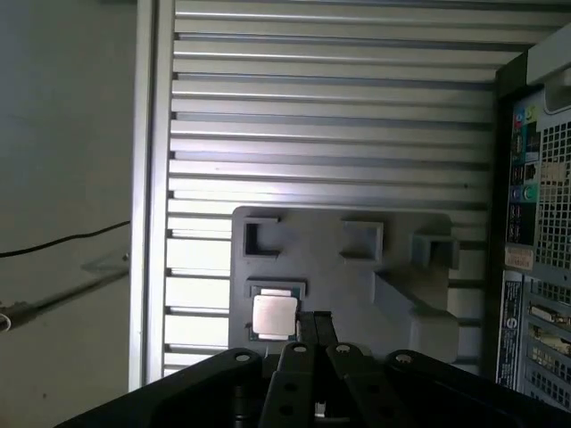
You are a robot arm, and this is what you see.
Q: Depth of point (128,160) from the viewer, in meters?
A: Around 1.192m.
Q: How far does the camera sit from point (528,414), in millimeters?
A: Around 79mm.
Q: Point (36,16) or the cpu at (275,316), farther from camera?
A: Point (36,16).
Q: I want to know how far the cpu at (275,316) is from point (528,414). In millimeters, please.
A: Around 271mm.
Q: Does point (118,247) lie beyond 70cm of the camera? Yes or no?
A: Yes.
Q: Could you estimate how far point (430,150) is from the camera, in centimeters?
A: Around 35.1cm.
